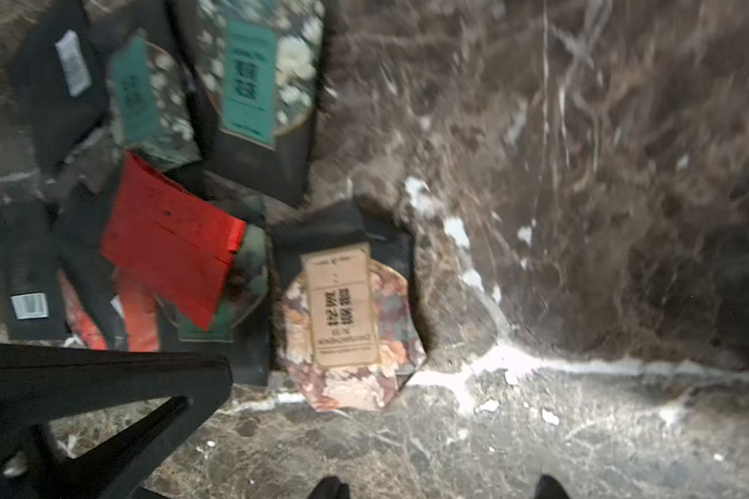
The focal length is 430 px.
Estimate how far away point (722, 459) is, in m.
0.143
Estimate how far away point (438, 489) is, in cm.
18.7
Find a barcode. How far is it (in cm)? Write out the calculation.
Pixel: (78, 78)
Edges: (64, 35), (82, 92)
Apparent size = sqrt((82 - 64)**2 + (92 - 35)**2) = 60 px
Actual size ~ 3.7 cm
Distance = focal length * actual size / apparent size = 430 * 3.7 / 60 = 26.5 cm
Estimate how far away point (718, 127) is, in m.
0.136
